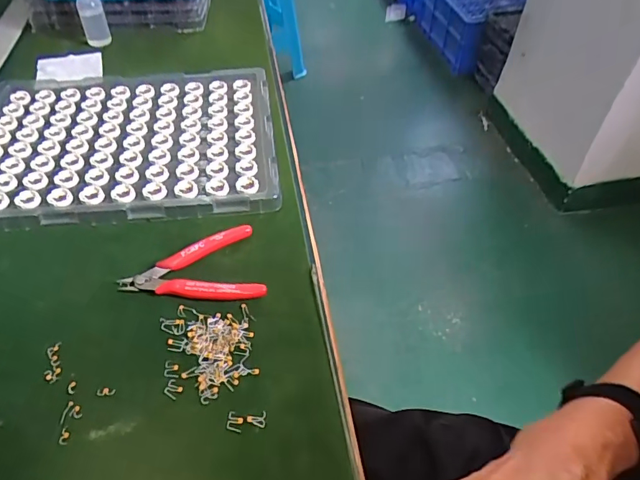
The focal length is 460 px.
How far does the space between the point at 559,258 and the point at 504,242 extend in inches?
6.85

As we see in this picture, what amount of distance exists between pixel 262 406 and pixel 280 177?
0.243m

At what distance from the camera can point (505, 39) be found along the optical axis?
1.765 meters

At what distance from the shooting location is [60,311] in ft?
1.231

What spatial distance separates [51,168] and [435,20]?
7.030 ft

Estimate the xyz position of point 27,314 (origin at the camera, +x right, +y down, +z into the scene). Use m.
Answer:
(-0.247, 0.063, 0.372)

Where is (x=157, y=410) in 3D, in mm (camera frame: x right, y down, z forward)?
(-117, 122, 324)

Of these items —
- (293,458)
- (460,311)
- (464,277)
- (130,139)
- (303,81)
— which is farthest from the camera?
(303,81)

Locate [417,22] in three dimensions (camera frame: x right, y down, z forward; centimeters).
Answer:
(46.4, -105.7, 229.1)

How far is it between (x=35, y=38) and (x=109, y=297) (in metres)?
0.544

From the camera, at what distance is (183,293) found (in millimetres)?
381

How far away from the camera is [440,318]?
1.226m

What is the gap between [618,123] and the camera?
1.251 metres

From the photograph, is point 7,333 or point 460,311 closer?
point 7,333

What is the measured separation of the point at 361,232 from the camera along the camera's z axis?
4.892ft

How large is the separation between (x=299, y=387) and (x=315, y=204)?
1.214 m

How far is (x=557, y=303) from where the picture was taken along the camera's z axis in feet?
4.889

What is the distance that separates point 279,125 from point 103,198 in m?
0.220

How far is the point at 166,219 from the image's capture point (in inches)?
17.52

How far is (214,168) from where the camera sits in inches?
19.19

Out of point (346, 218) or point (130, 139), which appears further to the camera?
point (346, 218)

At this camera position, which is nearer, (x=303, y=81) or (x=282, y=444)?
(x=282, y=444)

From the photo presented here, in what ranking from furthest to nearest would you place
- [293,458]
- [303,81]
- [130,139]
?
1. [303,81]
2. [130,139]
3. [293,458]
